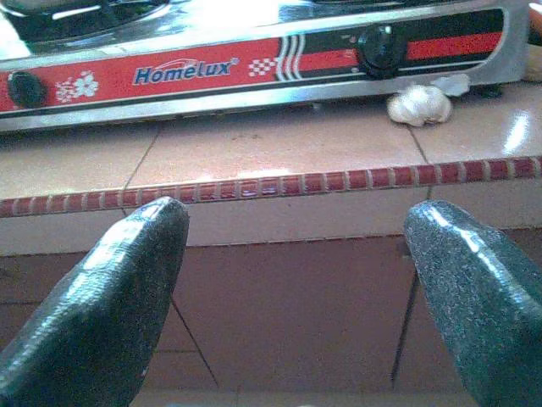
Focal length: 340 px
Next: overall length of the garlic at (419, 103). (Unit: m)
0.056 m
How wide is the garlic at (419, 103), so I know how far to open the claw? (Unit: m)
0.038 m
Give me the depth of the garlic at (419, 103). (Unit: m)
0.316 m
